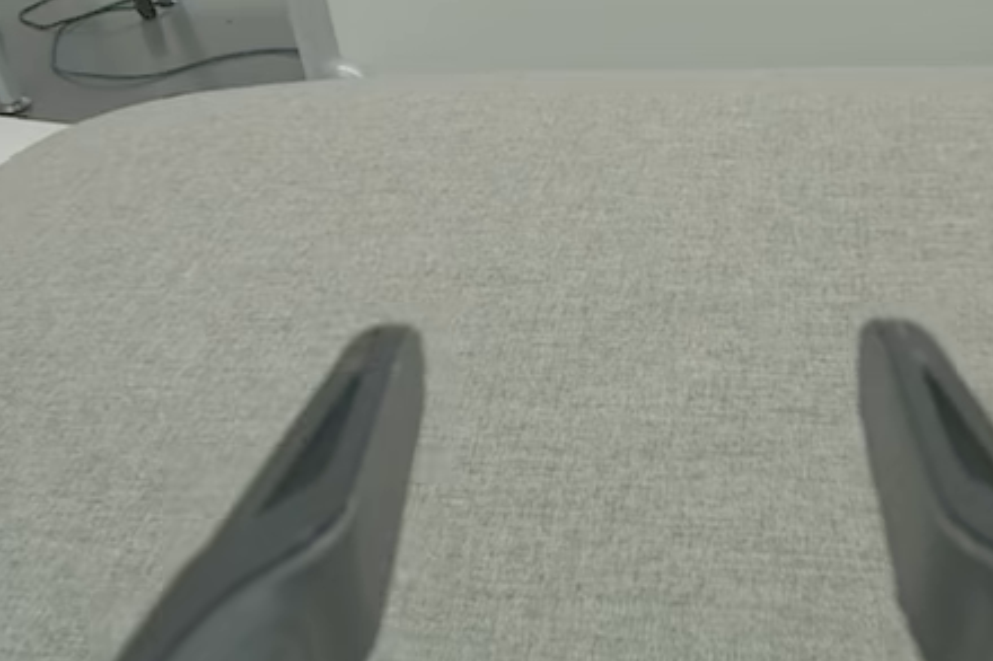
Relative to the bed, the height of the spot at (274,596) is 0.125 metres.
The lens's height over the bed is 0.183 metres.
